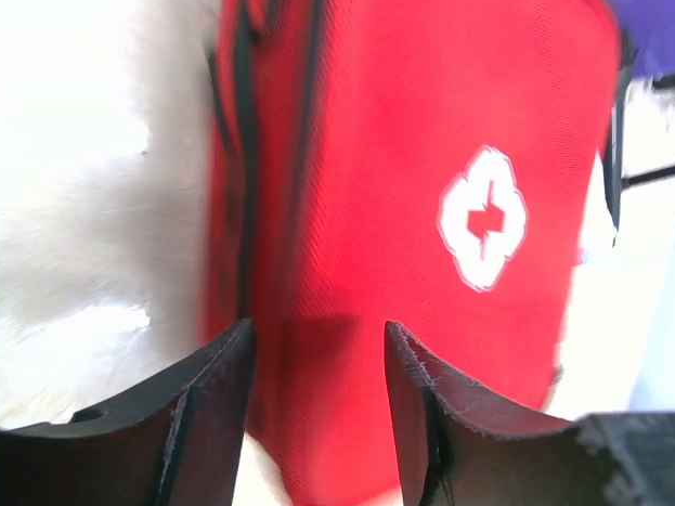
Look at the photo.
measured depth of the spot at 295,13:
5.4 inches
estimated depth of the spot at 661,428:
1.3 inches
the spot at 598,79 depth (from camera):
9.0 inches
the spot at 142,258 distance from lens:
7.8 inches
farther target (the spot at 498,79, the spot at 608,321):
the spot at 608,321
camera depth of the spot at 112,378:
7.8 inches
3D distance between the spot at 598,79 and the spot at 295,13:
7.2 inches
